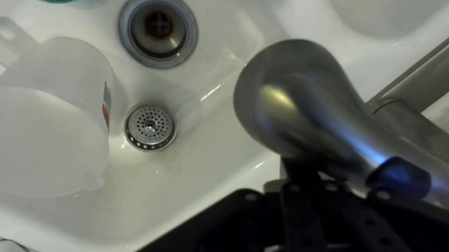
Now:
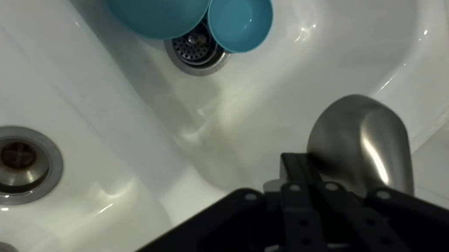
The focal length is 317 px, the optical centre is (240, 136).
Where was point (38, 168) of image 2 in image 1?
[177, 35]
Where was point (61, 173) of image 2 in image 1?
[197, 37]
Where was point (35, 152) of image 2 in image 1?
[171, 21]
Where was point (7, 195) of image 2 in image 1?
[157, 60]
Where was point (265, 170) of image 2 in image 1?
[413, 9]
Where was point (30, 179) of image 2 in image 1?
[172, 44]
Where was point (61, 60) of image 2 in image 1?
out of view
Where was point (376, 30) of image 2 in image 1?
out of view
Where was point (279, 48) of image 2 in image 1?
out of view
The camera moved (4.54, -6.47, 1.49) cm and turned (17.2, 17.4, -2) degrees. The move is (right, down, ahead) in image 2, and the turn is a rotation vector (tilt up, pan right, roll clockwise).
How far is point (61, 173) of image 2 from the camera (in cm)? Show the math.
Same point in image 1: (197, 37)
Lens distortion: small
With the camera's turn undone = (197, 37) rotated by (-17.2, -17.4, 2) degrees = (98, 128)
Parallax in y = 128 - 173 = -45 px
Pixels from centre = 128 - 136 = -8 px
Depth = (focal length × move down - pixels from centre × move ahead) / parallax = (317 × (-6.47) - (-8) × 1.49) / (-45) = (-2050.99 - (-11.92)) / (-45) = -2039.07 / (-45) = 45.3 cm
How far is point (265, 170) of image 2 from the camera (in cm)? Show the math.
Same point in image 1: (413, 9)
Lens distortion: small
With the camera's turn undone = (413, 9) rotated by (-17.2, -17.4, 2) degrees = (298, 122)
Parallax in y = 122 - 170 = -48 px
Pixels from centre = 122 - 136 = -14 px
Depth = (focal length × move down - pixels from centre × move ahead) / parallax = (317 × (-6.47) - (-14) × 1.49) / (-48) = (-2050.99 - (-20.86)) / (-48) = -2030.13 / (-48) = 42.3 cm
